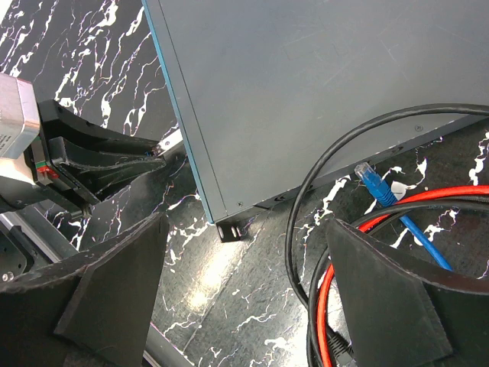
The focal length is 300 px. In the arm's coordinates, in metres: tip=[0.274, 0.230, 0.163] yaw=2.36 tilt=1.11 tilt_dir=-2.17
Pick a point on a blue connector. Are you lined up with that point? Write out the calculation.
Blue connector: at (377, 186)
Spot straight below the gripper: (300, 236)
Gap right in the image ≈ 0.070 m
Gap up in the image ≈ 0.036 m
Image right, in the arm's axes = (cos(yaw), sin(yaw)) = (cos(2.36), sin(2.36)) = (-0.710, 0.704)
Image up, in the arm's axes = (-sin(yaw), cos(yaw)) = (-0.704, -0.710)
Move = gap right × image right + gap up × image up = 0.070 × (-0.710, 0.704) + 0.036 × (-0.704, -0.710) = (-0.075, 0.024) m
New position = tip + move = (0.274, 0.230) + (-0.075, 0.024) = (0.199, 0.254) m
Distance to move = √((-0.075)² + 0.024²) = 0.079 m
Lined up (within 0.02 m)? 0.079 ≥ 0.02, so no
